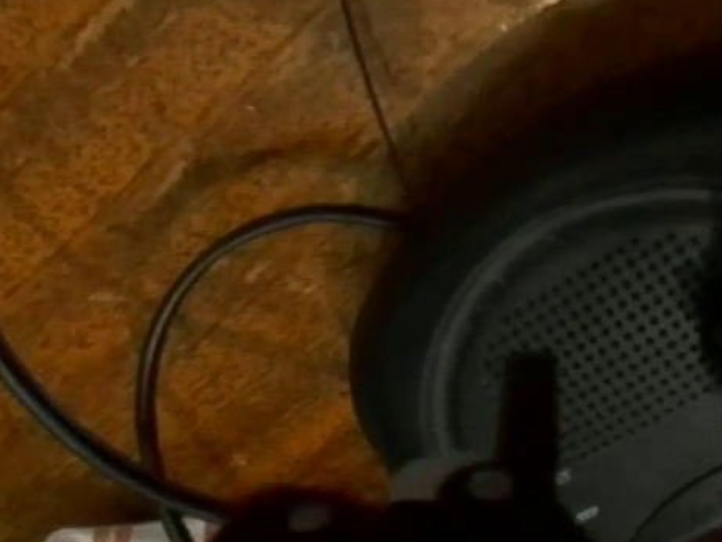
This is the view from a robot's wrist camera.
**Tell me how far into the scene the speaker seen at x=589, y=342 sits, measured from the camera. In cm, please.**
approx. 20.9 cm

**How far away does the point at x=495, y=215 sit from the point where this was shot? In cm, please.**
approx. 20.6 cm

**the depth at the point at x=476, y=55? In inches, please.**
approx. 9.2 in

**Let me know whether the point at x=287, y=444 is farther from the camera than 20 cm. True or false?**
true

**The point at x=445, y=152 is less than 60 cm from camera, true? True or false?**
true

